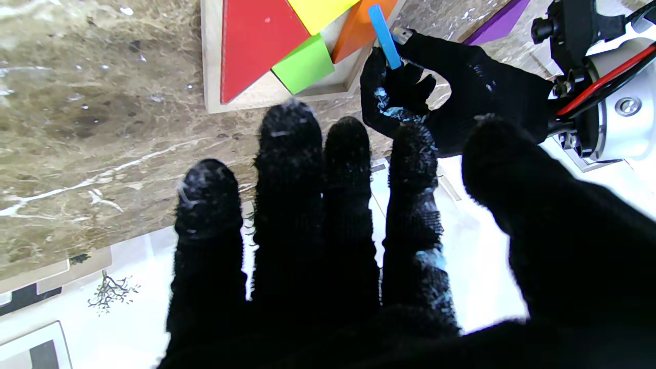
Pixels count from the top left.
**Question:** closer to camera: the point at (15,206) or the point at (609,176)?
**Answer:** point at (15,206)

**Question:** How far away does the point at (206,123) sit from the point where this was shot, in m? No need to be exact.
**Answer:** 0.28

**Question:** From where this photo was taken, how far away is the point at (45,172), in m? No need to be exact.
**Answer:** 0.24

